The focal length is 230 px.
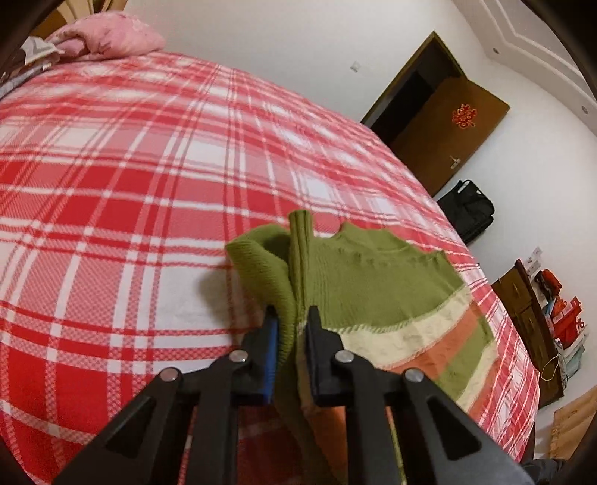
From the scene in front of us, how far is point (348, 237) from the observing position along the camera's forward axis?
23.7cm

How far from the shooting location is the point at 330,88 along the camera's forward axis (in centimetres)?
164.8

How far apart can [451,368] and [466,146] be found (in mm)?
2569

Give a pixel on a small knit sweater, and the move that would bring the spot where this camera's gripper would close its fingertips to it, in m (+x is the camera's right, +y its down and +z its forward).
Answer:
(373,283), offset (0.074, -0.007, 0.067)

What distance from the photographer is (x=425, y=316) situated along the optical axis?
20.3 centimetres

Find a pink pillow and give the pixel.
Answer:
(108, 37)

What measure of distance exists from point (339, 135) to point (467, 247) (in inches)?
77.33

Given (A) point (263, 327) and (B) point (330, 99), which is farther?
(B) point (330, 99)

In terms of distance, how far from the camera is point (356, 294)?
0.178m

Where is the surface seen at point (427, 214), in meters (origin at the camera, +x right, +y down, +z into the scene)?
(0.405, -0.116, 0.588)

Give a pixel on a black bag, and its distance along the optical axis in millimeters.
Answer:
[466,208], 1690 millimeters

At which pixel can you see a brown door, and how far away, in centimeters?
(447,123), 182.2 centimeters

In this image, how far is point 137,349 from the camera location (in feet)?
0.279

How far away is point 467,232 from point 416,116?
1.669 m

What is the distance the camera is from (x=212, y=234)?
15.6cm

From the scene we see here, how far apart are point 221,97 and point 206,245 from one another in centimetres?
38.2

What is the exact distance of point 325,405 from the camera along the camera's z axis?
0.212 ft

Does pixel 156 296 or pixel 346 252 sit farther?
pixel 346 252

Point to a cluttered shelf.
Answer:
(540,317)

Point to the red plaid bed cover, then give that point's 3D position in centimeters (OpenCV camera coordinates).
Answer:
(130, 168), at (-13.9, -7.3, 14.8)

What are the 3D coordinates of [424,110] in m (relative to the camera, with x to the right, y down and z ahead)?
(1.664, -1.803, 2.084)

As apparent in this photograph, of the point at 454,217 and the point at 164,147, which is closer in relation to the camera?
the point at 164,147

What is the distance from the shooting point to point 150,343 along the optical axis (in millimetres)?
91
